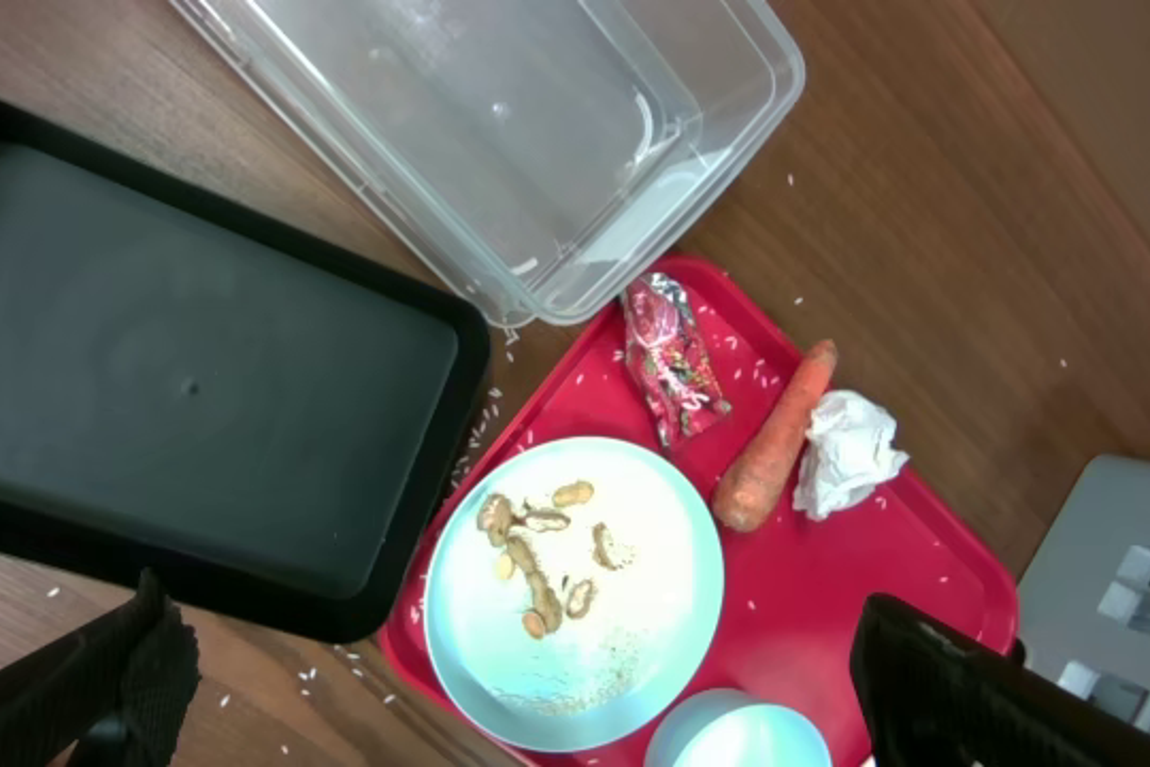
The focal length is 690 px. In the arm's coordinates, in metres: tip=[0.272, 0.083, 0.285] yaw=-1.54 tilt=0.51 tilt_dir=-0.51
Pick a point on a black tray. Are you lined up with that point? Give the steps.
Black tray: at (165, 393)
Where the gripper would land: (373, 431)
Gap right in the picture ~ -0.104 m
Gap up in the picture ~ 0.021 m
Picture right, in the arm's axes = (cos(yaw), sin(yaw)) = (cos(-1.54), sin(-1.54)) = (0.031, -1.000)
Picture up, in the arm's axes = (-sin(yaw), cos(yaw)) = (1.000, 0.031)
Move = gap right * picture right + gap up * picture up = -0.104 * (0.031, -1.000) + 0.021 * (1.000, 0.031) = (0.018, 0.105) m
Goal = tip + move = (0.272, 0.083) + (0.018, 0.105) = (0.290, 0.188) m
Distance to move = sqrt(0.018**2 + 0.105**2) = 0.107 m
Lined up (within 0.02 m)? 0.107 >= 0.02, so no
